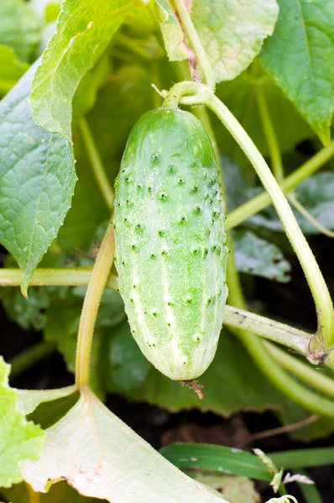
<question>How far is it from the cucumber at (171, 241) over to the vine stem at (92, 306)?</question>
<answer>Roughly 6.1 cm.</answer>
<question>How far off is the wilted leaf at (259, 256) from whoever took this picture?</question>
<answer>Roughly 46.0 cm.</answer>
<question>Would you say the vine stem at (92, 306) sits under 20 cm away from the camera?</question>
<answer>Nope.</answer>
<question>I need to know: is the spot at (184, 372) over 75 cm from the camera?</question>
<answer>Nope.</answer>
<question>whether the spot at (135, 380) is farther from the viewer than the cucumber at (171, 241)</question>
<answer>Yep.</answer>
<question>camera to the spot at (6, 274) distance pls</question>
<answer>Roughly 38.7 cm.</answer>
